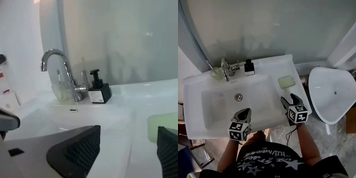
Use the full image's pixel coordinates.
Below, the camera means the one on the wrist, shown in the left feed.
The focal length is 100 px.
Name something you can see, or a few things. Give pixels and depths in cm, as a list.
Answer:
- soap bar [171,125]: 16.8 cm

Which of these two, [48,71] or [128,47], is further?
[48,71]

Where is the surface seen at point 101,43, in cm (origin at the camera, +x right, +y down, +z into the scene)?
(5.8, -27.2, 54.5)

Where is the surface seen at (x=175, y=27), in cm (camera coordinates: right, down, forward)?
(38.8, -31.1, 27.8)

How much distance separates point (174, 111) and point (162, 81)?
16.7 centimetres

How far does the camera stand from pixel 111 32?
487 mm

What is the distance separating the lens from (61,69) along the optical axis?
0.756 metres

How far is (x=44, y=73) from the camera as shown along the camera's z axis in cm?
70.3

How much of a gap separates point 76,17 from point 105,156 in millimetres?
779

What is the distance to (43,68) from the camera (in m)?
0.356

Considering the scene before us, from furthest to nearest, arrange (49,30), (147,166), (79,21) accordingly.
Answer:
(49,30) → (79,21) → (147,166)

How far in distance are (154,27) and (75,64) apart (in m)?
0.563

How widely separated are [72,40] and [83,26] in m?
0.124

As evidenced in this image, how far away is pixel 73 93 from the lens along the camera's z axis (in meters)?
0.501

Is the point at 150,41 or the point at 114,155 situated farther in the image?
the point at 150,41

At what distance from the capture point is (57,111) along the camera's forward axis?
0.556m

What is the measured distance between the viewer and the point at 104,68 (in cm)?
58.9

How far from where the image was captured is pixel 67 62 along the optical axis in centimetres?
45.7
